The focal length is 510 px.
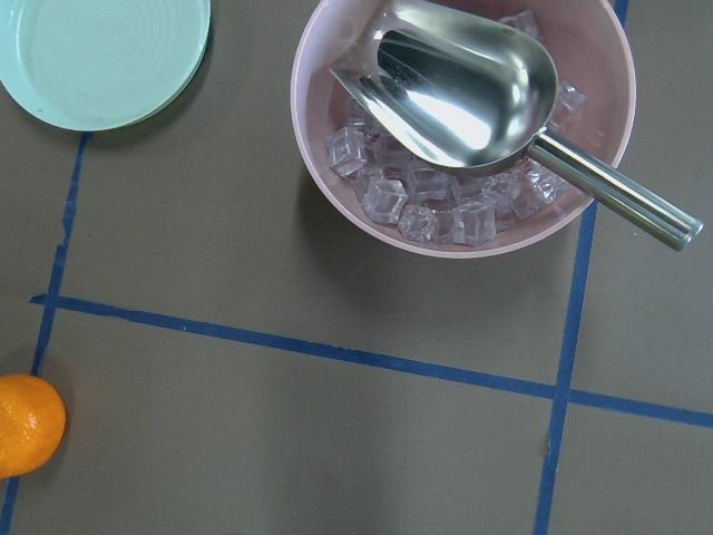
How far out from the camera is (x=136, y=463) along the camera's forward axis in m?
0.399

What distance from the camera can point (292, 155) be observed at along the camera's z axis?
40.6cm

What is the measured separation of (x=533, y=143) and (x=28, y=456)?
0.395 meters

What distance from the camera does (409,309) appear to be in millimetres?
390

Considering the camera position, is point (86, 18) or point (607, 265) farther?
point (86, 18)

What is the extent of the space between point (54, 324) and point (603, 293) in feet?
1.399

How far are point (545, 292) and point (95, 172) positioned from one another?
36.7 centimetres

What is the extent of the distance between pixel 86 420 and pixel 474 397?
0.990 ft

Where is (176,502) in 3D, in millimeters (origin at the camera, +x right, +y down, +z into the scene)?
(-139, 181, 395)

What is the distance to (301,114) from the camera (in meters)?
0.315

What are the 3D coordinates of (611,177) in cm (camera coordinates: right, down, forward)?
(13.5, -4.7, 27.4)

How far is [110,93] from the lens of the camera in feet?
1.368

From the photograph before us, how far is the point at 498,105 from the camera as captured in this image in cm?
31.0

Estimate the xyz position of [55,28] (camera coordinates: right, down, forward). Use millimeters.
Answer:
(-252, -197, 426)

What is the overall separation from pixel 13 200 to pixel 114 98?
118 millimetres

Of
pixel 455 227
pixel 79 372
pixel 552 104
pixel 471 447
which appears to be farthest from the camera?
pixel 79 372

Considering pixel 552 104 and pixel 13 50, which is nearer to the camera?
pixel 552 104

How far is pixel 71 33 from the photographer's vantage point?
42.5cm

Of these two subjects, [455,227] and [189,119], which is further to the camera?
[189,119]

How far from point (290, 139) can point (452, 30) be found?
0.147 metres

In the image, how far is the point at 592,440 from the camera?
1.225ft

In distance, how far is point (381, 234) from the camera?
0.302 m

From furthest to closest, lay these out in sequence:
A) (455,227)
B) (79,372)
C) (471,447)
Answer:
(79,372)
(471,447)
(455,227)
